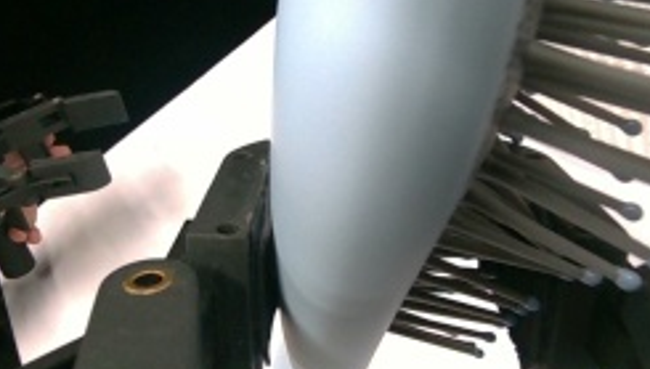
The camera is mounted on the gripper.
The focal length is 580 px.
Prompt: Between the spot at pixel (200,22) and the spot at pixel (266,67), what's closest to the camera?
Response: The spot at pixel (266,67), by the look of it.

Prompt: Guess how far the spot at pixel (221,216) is from the lens. [centimeters]
Response: 8.1 centimetres or so.

Prompt: How far off is the spot at pixel (123,157) from whoever took this picture (centimeters)?
Response: 52.1 centimetres, roughly.

Prompt: distance camera the spot at pixel (1,19)
[centimeters]
Response: The camera is 97.6 centimetres from the spot at pixel (1,19).

Prompt: Distance from the spot at pixel (266,67) to the spot at pixel (171,272) (centimeters)?
Response: Roughly 46.0 centimetres.

